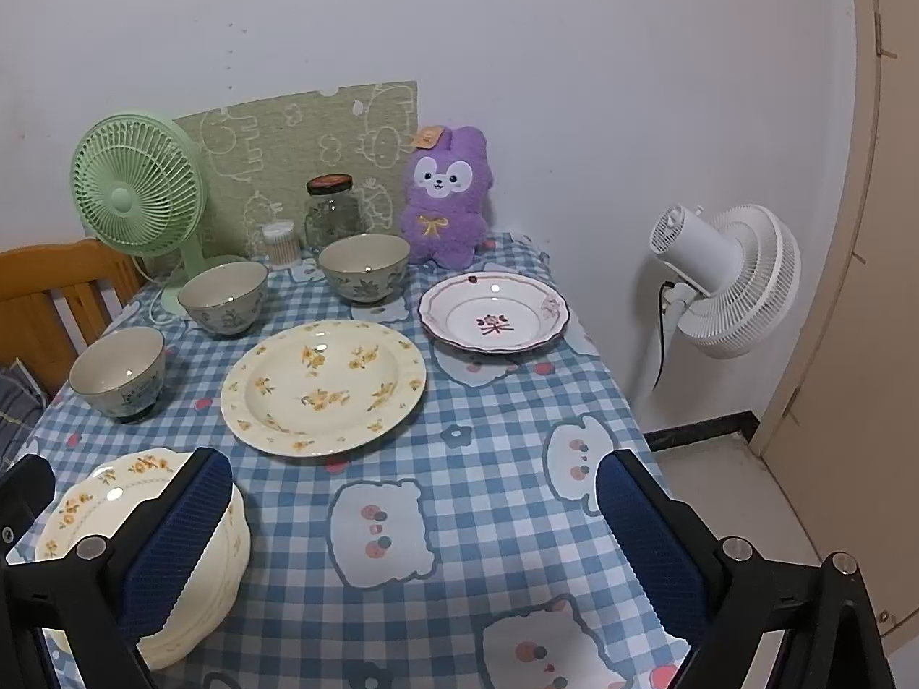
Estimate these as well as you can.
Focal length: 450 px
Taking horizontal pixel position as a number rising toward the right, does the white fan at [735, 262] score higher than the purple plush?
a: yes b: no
a
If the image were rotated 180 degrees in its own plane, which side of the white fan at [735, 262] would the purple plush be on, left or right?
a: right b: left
a
